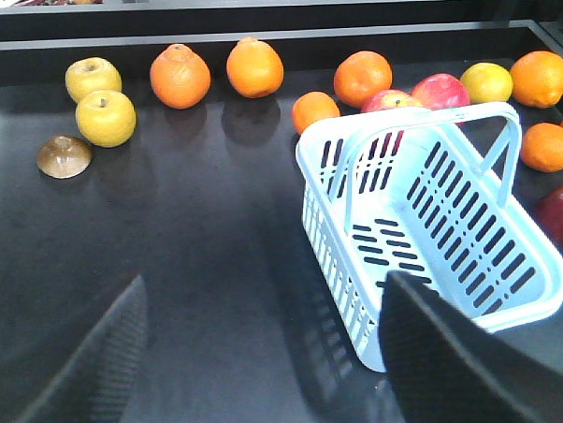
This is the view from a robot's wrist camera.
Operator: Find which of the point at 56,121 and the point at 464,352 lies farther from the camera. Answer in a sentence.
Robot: From the camera's viewpoint, the farther of the point at 56,121 and the point at 464,352 is the point at 56,121.
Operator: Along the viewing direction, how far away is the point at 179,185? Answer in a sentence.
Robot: The point at 179,185 sits 63.6 centimetres from the camera.
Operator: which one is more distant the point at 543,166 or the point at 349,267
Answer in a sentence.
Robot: Between the point at 543,166 and the point at 349,267, the more distant from the lens is the point at 543,166.
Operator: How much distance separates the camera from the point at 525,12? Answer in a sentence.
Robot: In this image, the depth of the point at 525,12 is roughly 94.3 centimetres.
